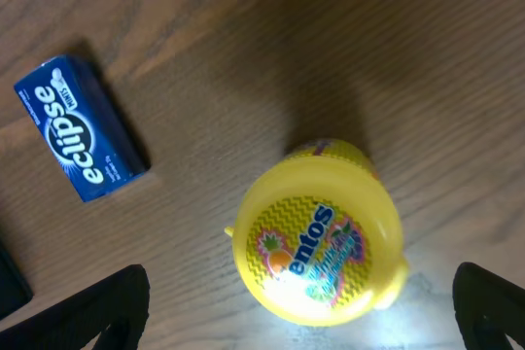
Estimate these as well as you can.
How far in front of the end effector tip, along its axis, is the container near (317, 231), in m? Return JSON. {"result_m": 0.005}
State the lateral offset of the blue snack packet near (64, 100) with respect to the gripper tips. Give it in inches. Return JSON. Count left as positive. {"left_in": 5.1}
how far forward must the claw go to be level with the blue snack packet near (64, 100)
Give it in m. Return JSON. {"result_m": 0.102}
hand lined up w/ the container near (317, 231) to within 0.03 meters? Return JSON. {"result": true}
